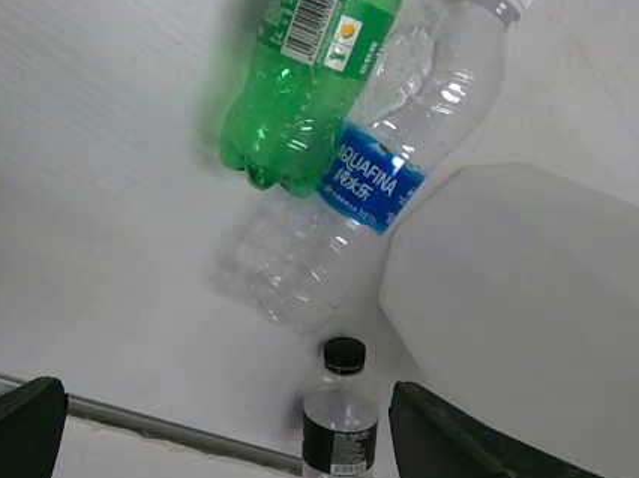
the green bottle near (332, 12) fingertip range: 19.6 centimeters
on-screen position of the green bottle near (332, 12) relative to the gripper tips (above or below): above
